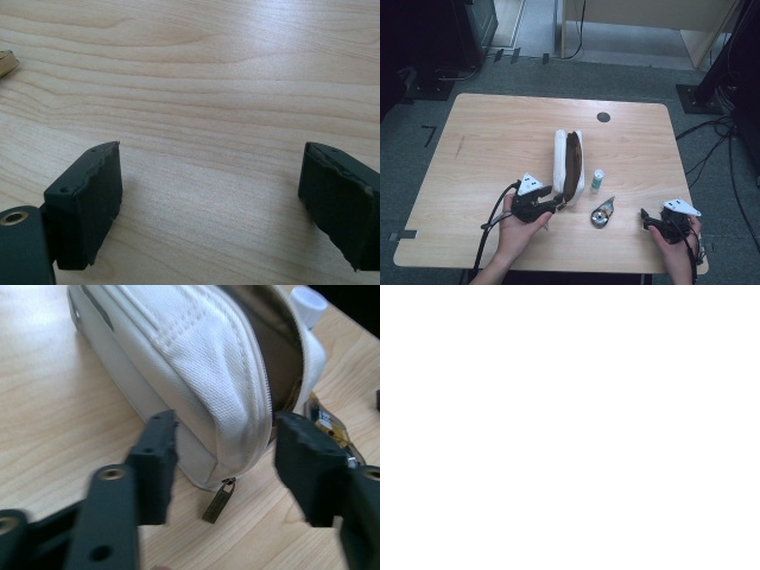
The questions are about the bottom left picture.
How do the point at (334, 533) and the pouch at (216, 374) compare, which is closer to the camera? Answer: pouch at (216, 374)
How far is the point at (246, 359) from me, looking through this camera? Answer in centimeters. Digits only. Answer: 10.7
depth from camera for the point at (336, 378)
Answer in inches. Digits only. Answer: 11.5
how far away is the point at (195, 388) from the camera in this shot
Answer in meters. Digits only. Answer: 0.111
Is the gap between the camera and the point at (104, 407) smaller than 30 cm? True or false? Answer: true
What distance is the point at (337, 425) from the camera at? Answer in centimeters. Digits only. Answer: 22.2
